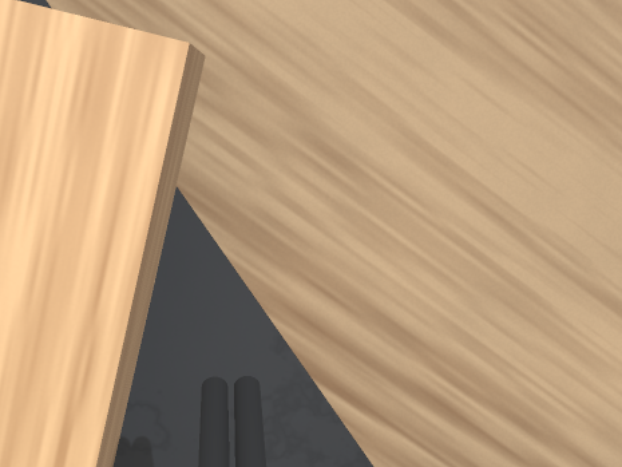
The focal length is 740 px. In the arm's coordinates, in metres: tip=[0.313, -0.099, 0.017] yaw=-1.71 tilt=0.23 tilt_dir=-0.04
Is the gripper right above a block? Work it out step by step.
Block: pixel (11, 270)
Where the gripper would land: (235, 297)
Gap right in the picture ≈ -0.042 m
Gap up in the picture ≈ 0.022 m
Picture right, in the arm's axes = (cos(yaw), sin(yaw)) = (cos(-1.71), sin(-1.71)) = (-0.139, -0.990)
Picture up, in the arm's axes = (-sin(yaw), cos(yaw)) = (0.990, -0.139)
Move = gap right * picture right + gap up * picture up = -0.042 * (-0.139, -0.990) + 0.022 * (0.990, -0.139) = (0.028, 0.039) m
Target = tip + move = (0.313, -0.099) + (0.028, 0.039) = (0.341, -0.060) m
Distance to move = sqrt(0.028^2 + 0.039^2) = 0.048 m
Lined up (within 0.02 m)? 0.048 >= 0.02, so no
